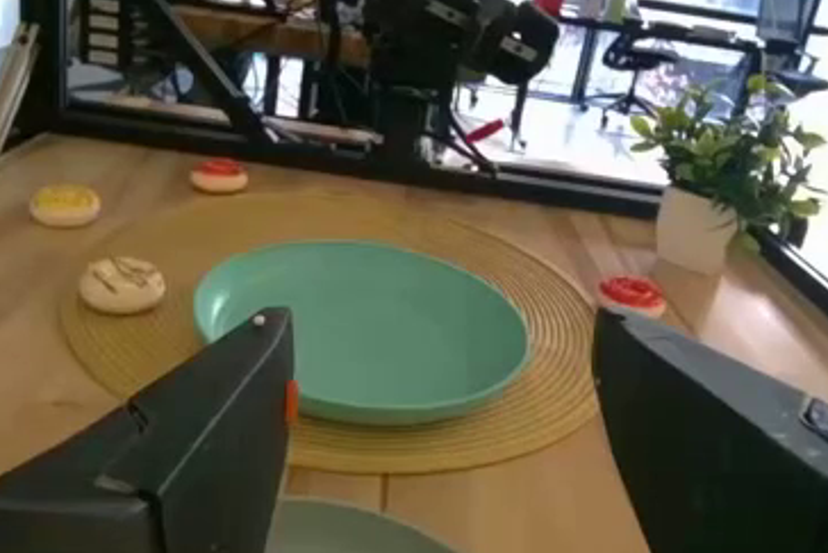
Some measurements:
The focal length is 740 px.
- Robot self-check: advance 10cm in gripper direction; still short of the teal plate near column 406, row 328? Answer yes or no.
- Yes.
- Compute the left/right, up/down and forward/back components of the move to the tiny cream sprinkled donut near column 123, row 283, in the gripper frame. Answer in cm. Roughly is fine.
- 18cm left / 14cm down / 32cm forward.
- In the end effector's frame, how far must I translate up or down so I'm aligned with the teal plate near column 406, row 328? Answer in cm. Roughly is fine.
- 17cm down.
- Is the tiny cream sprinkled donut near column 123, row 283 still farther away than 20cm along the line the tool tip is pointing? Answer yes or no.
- Yes.
